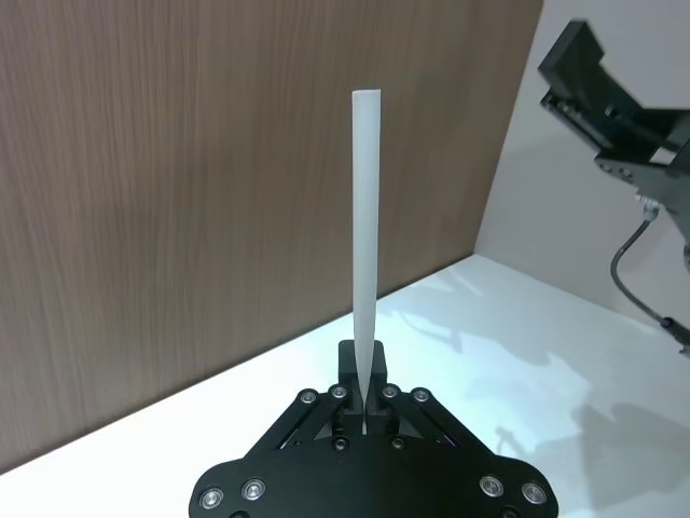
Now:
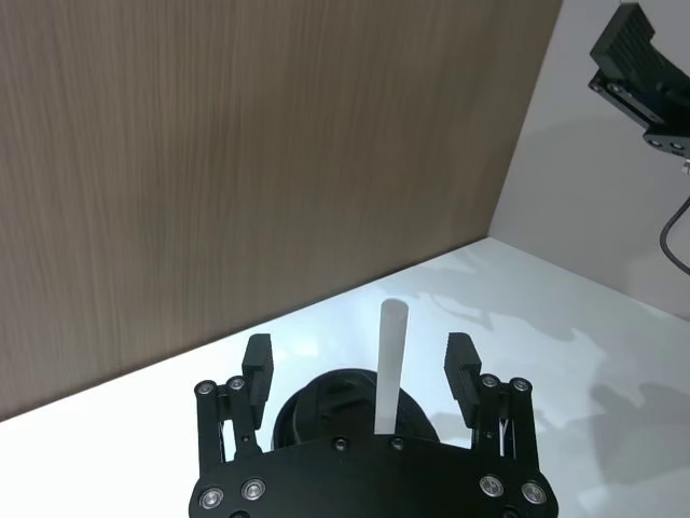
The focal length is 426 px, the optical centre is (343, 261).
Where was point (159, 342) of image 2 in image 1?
[127, 394]
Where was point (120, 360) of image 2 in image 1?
[84, 417]
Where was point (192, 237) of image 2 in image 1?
[158, 284]
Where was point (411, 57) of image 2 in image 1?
[386, 82]
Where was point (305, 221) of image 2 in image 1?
[281, 256]
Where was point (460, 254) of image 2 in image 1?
[445, 274]
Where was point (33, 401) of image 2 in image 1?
out of view
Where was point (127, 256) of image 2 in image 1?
[87, 310]
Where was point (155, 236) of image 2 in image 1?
[117, 287]
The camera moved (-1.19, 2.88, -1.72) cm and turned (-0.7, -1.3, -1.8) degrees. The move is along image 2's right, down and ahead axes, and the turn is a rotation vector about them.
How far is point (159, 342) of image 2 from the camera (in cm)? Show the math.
Match in image 1: (127, 394)
Lens distortion: small
With the camera's turn undone = (127, 394) rotated by (0.7, 1.3, 1.8) degrees = (136, 380)
Shift in y = 380 - 342 = 38 px
Pixels from centre = 380 - 261 = 119 px
Depth = (focal length · move down - pixels from centre · move ahead) / shift = (426 · 2.88 - 119 · (-1.72)) / 38 = (1226.88 - (-204.68)) / 38 = 1431.56 / 38 = 37.7 cm
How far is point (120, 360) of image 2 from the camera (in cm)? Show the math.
Match in image 1: (84, 417)
Lens distortion: small
With the camera's turn undone = (84, 417) rotated by (0.7, 1.3, 1.8) degrees = (94, 401)
Shift in y = 401 - 360 = 41 px
Pixels from centre = 401 - 261 = 140 px
Depth = (focal length · move down - pixels from centre · move ahead) / shift = (426 · 2.88 - 140 · (-1.72)) / 41 = (1226.88 - (-240.8)) / 41 = 1467.68 / 41 = 35.8 cm
